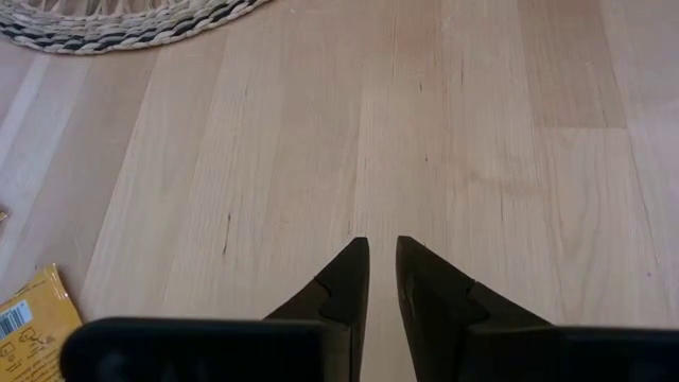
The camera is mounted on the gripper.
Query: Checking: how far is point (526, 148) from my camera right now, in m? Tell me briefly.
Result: The distance from the camera to point (526, 148) is 0.184 metres.
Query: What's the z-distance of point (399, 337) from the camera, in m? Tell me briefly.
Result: The camera is separated from point (399, 337) by 0.158 metres.
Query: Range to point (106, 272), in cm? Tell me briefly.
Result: The depth of point (106, 272) is 18.1 centimetres.
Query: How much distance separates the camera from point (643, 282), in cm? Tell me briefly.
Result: Point (643, 282) appears at a camera distance of 15.6 centimetres.
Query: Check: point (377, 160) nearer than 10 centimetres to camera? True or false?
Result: false
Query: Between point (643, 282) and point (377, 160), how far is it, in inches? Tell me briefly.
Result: Going straight from point (377, 160) to point (643, 282) covers 5.4 inches.
